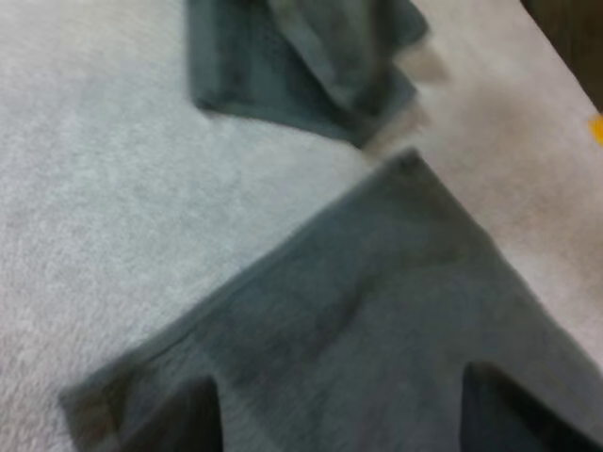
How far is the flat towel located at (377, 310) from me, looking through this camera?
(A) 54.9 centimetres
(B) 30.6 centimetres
(B)
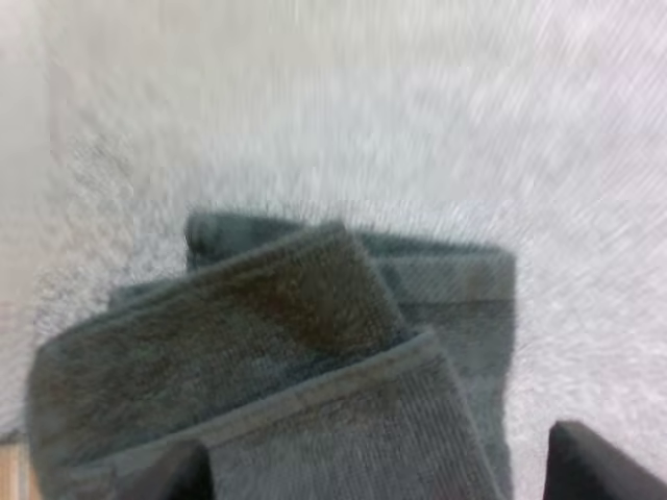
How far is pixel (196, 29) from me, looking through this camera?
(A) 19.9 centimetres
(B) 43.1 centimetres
(A)
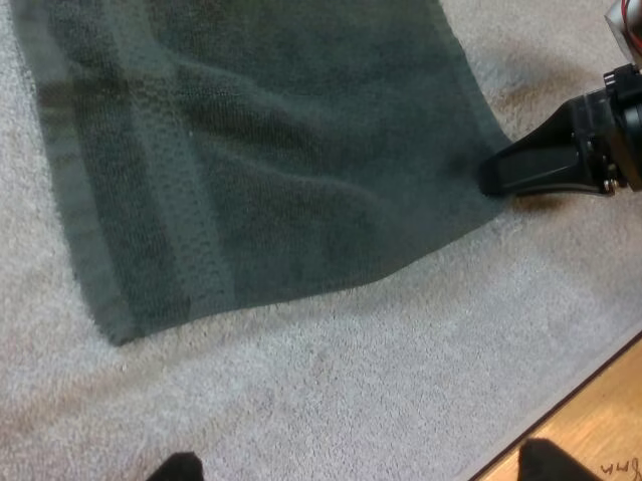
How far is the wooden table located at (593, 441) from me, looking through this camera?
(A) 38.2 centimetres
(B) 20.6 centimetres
(A)
